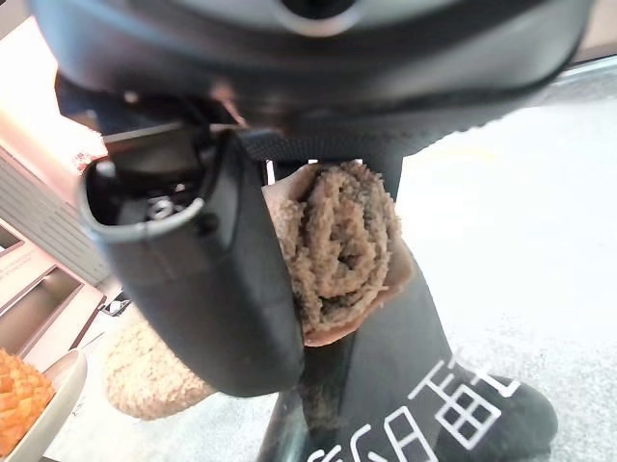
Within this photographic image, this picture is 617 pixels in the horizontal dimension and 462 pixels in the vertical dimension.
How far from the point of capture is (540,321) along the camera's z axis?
41.5 centimetres

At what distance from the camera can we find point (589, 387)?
33.0cm

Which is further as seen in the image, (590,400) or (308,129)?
(590,400)

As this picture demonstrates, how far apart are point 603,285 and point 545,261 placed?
0.09 m

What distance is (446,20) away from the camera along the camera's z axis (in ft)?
0.14

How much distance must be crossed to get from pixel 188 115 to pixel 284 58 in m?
0.02

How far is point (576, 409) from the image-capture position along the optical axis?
324mm

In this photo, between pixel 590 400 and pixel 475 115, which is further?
pixel 590 400

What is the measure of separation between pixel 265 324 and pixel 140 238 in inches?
1.37

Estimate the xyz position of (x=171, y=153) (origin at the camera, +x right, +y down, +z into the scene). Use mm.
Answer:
(-26, -17, 58)

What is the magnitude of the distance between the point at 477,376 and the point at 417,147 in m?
0.08

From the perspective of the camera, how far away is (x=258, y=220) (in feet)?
0.22

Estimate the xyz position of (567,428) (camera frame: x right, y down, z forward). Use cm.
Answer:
(29.1, 21.2, 31.7)

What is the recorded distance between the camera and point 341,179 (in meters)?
0.08

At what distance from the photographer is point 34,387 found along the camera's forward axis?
30.1 cm

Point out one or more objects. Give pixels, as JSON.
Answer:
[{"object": "cloth", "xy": [337, 245]}]

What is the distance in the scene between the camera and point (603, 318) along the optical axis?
0.37 metres

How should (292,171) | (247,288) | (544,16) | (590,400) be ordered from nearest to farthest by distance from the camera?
(544,16) < (247,288) < (292,171) < (590,400)
